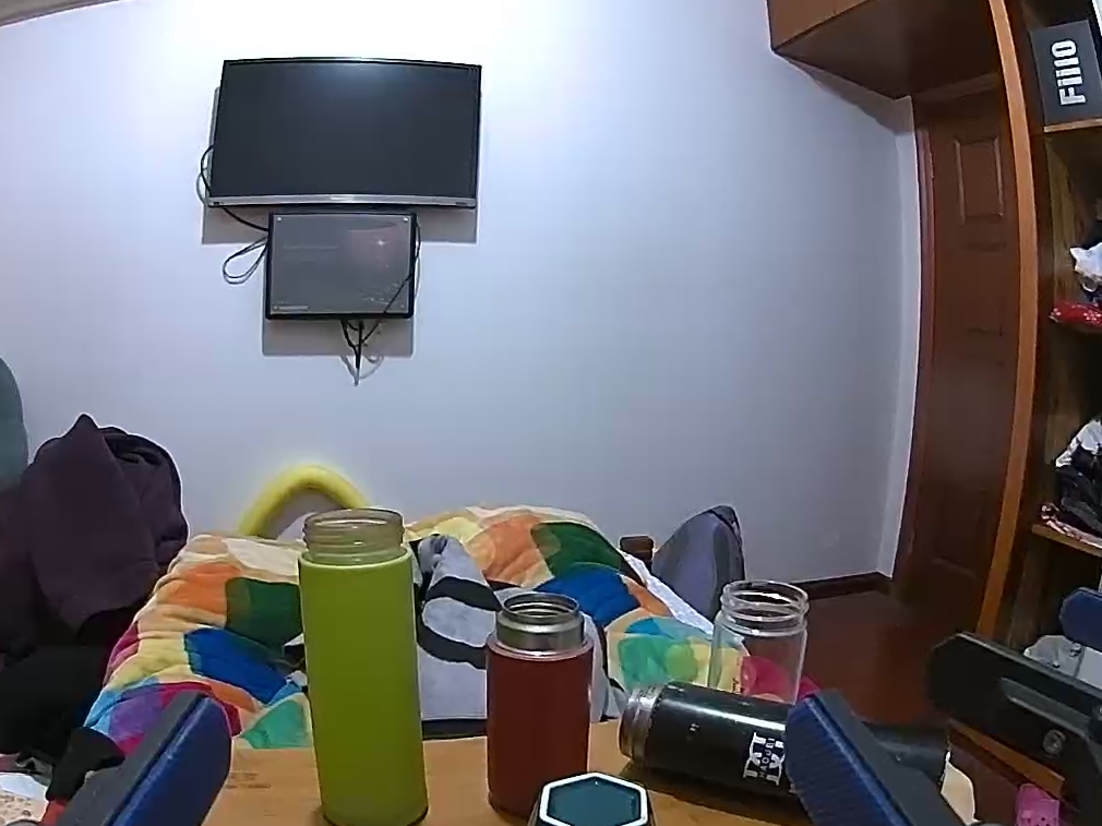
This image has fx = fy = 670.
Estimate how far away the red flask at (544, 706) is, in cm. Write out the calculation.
Actual size ≈ 6.1 cm
Edges: (487, 706), (594, 707)
Apparent size = √((594 − 487)² + (707 − 706)²) = 107 px
Depth = focal length × actual size ÷ apparent size = 670 × 6.1 ÷ 107 = 38.2 cm
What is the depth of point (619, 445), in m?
2.064
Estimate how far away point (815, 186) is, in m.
2.051
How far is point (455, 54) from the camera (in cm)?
165.2
